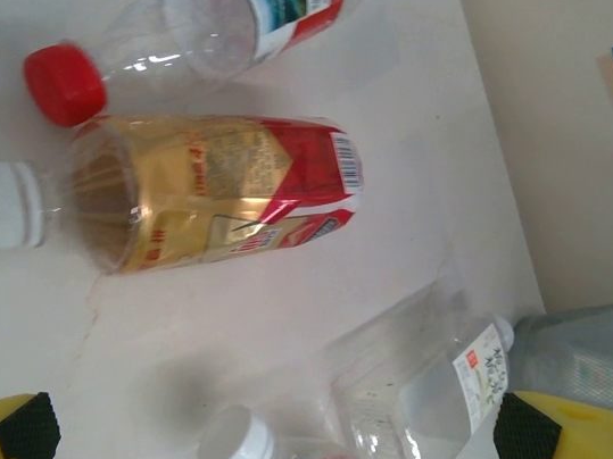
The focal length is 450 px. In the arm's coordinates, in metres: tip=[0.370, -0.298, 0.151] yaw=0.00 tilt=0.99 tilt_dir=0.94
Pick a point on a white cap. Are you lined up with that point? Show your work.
White cap: pixel (238, 440)
Going straight down, the gripper lands at: (67, 400)
Error right in the picture ≈ 0.059 m
Error up in the picture ≈ -0.017 m
Picture right, in the arm's axes = (cos(yaw), sin(yaw)) = (cos(0.00), sin(0.00)) = (1.000, 0.000)
Picture up, in the arm's axes = (-sin(yaw), cos(yaw)) = (0.000, 1.000)
Move = error right × picture right + error up × picture up = 0.059 × (1.000, 0.000) + (-0.017) × (0.000, 1.000) = (0.059, -0.017) m
New position = tip + move = (0.370, -0.298) + (0.059, -0.017) = (0.429, -0.315) m
Length of the move = √(0.059² + (-0.017)²) = 0.061 m
Lined up (within 0.02 m)? 0.061 ≥ 0.02, so no
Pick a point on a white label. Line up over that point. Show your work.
White label: pixel (481, 366)
Going straight down, the gripper lands at: (67, 400)
Error right in the picture ≈ 0.273 m
Error up in the picture ≈ 0.015 m
Picture right, in the arm's axes = (cos(yaw), sin(yaw)) = (cos(0.00), sin(0.00)) = (1.000, 0.000)
Picture up, in the arm's axes = (-sin(yaw), cos(yaw)) = (0.000, 1.000)
Move = error right × picture right + error up × picture up = 0.273 × (1.000, 0.000) + 0.015 × (0.000, 1.000) = (0.273, 0.015) m
New position = tip + move = (0.370, -0.298) + (0.273, 0.015) = (0.643, -0.283) m
Length of the move = √(0.273² + 0.015²) = 0.273 m
Lined up before moving (within 0.02 m)? 0.273 ≥ 0.02, so no
